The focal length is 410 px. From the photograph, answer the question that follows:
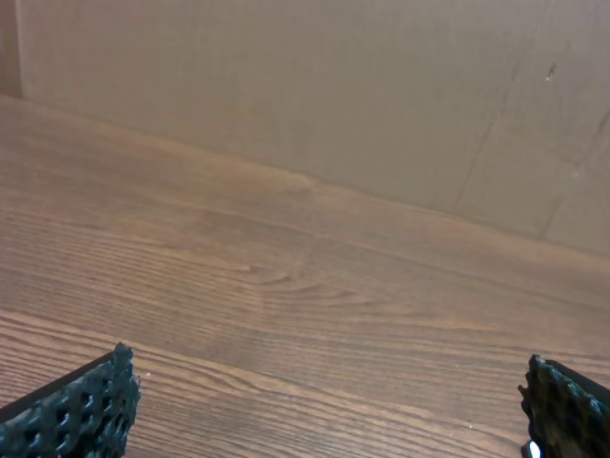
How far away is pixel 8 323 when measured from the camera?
0.298 m

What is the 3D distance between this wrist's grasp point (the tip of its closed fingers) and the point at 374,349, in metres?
0.266

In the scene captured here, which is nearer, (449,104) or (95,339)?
(95,339)

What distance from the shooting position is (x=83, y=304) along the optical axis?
1.068 ft

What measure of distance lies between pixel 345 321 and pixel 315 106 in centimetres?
33.4

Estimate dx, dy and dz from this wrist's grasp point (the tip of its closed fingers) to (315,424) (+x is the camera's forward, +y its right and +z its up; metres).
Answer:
(0.181, 0.001, -0.097)

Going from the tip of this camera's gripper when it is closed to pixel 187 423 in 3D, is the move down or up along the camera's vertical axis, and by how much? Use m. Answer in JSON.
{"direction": "down", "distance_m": 0.087}

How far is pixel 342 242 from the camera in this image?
48.4 cm

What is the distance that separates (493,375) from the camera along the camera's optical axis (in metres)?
0.346

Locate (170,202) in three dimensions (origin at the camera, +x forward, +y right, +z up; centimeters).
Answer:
(47.9, -15.0, 3.0)

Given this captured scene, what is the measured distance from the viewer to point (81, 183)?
473 mm

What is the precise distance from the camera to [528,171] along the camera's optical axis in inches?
22.90

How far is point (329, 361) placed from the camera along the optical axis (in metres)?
0.325

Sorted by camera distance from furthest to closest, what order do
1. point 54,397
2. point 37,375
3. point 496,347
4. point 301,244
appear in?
1. point 301,244
2. point 496,347
3. point 37,375
4. point 54,397

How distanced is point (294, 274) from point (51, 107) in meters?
0.480

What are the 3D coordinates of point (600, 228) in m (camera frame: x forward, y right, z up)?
(0.605, 0.460, 0.001)

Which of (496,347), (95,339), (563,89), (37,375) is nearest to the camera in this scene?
(37,375)

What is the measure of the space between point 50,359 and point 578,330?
0.493 m

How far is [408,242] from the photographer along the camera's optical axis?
1.700 feet

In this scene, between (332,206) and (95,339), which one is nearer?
(95,339)

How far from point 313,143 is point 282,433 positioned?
429 mm

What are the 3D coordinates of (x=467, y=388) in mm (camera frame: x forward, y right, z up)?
(328, 133, -131)

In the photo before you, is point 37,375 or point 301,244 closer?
point 37,375

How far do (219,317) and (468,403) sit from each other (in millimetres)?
211

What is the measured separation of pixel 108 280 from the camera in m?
0.354

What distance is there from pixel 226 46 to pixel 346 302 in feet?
1.269

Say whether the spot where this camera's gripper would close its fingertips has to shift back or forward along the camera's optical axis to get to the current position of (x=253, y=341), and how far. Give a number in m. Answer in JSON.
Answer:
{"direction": "forward", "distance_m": 0.233}
